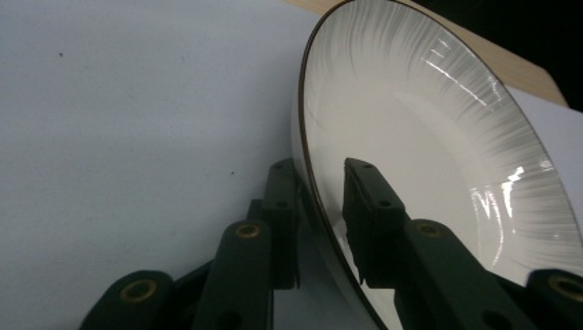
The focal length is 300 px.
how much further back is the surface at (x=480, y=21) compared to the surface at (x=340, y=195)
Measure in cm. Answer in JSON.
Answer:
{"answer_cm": 98.5}
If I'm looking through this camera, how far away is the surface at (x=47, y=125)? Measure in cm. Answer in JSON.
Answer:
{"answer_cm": 7.9}
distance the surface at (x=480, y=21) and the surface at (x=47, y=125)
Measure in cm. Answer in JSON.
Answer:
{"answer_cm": 136.3}
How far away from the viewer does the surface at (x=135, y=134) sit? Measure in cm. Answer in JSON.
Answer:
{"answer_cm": 9.1}
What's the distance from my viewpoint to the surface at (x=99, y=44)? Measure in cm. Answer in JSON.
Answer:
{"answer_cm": 9.5}
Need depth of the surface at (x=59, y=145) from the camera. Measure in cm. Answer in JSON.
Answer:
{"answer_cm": 7.9}
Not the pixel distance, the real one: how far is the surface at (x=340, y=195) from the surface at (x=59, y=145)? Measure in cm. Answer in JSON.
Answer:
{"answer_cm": 8.3}
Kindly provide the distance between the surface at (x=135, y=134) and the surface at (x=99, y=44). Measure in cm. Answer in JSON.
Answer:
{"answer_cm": 3.3}
